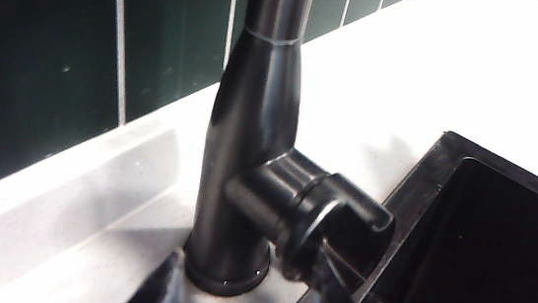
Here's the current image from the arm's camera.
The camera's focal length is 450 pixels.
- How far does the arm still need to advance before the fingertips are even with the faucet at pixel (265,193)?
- Around 7.7 centimetres to go.
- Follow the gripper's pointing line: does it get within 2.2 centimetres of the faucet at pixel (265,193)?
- no
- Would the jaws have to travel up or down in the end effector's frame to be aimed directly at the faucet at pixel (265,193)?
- It's down.
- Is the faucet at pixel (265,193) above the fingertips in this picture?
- Yes.
